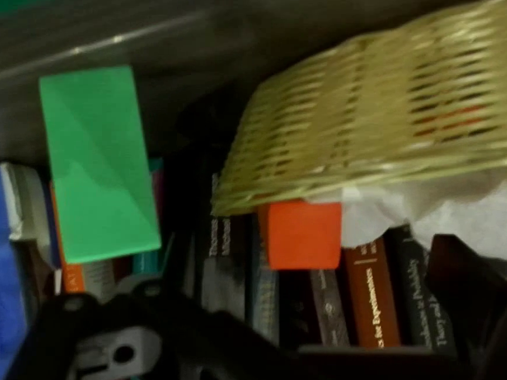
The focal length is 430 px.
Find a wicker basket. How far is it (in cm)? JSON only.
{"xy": [404, 102], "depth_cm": 16.1}
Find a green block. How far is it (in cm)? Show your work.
Position in the image: (98, 166)
Endpoints: (84, 70), (114, 258)
Size in pixels = sqrt((114 - 84)^2 + (258 - 70)^2) = 190 px
Real size ≈ 7.5 cm
Depth = focal length * real size / size in pixels = 430 * 7.5 / 190 = 17.0 cm
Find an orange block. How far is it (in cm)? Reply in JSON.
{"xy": [304, 236], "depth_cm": 21.1}
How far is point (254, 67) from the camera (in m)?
0.205
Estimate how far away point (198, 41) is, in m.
0.169
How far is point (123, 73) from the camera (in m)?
0.174
